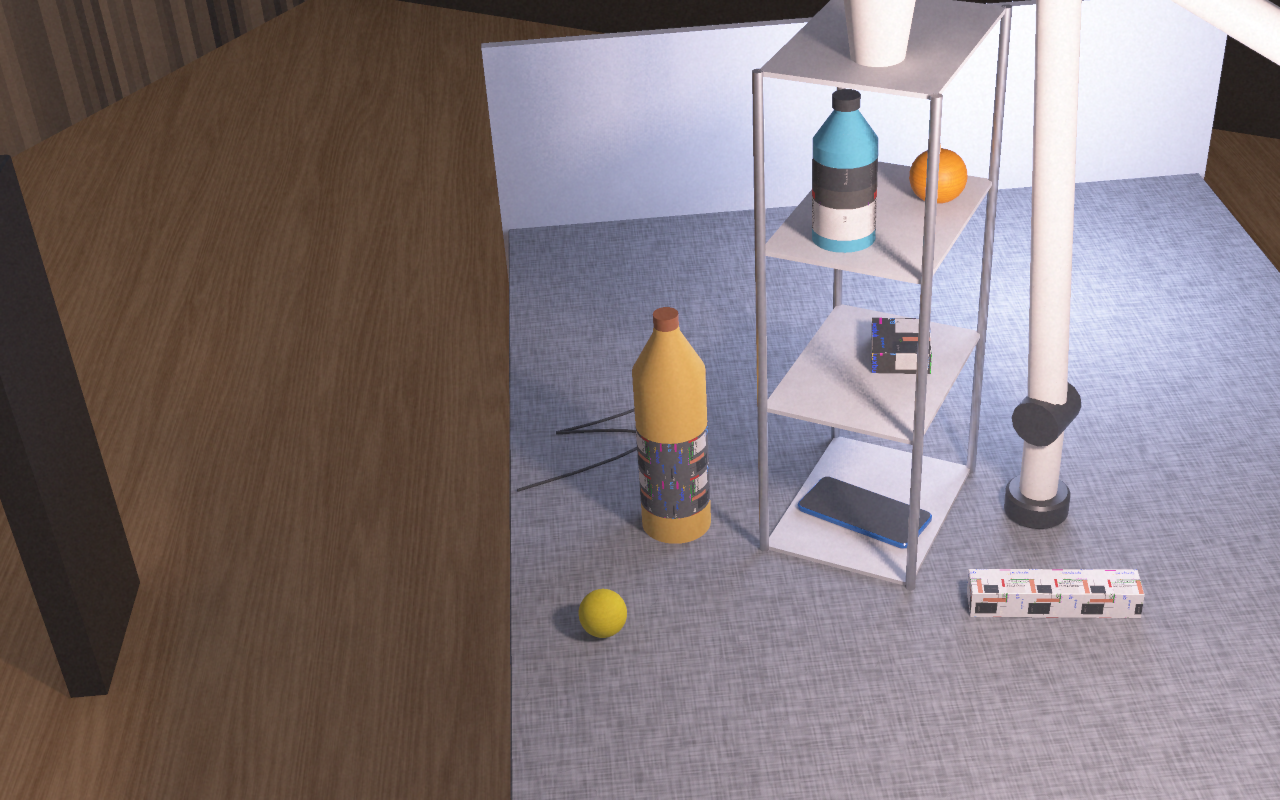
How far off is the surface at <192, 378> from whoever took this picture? 3.87 m.
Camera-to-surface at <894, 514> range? 2.00 m.
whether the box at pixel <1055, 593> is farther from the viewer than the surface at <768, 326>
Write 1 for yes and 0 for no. 0
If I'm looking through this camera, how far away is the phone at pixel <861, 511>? 2.01 m.
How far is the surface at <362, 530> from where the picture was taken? 3.34 m.
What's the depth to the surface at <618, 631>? 1.85 m.
